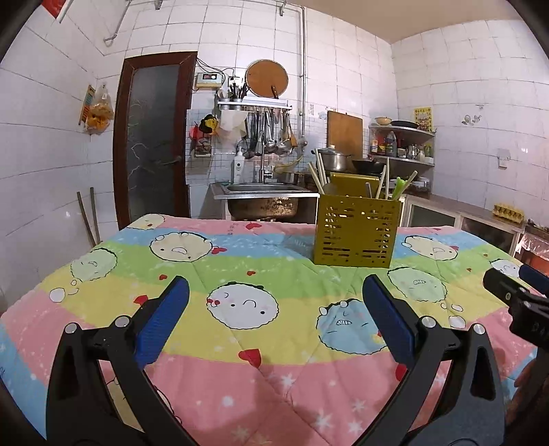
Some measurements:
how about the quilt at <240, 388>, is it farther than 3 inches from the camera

Yes.

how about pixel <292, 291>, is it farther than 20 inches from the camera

No.

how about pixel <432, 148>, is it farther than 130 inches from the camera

No.

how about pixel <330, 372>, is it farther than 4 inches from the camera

Yes.

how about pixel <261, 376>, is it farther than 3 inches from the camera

Yes.

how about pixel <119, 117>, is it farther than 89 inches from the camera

No.

